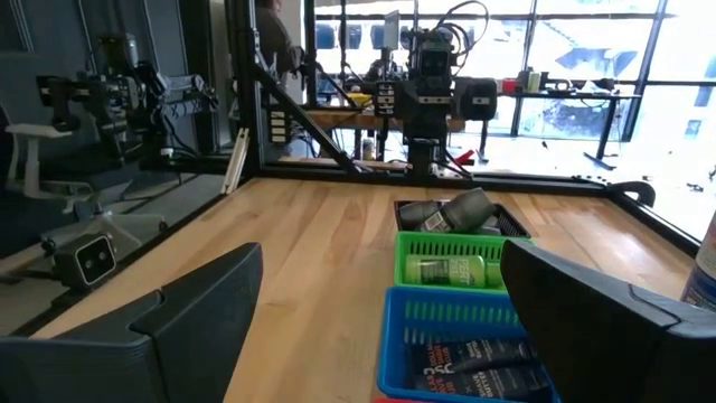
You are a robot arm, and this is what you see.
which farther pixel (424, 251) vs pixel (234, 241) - Pixel (234, 241).
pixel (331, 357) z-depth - 32 cm.
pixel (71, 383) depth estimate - 4 cm.
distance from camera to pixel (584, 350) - 8 cm.
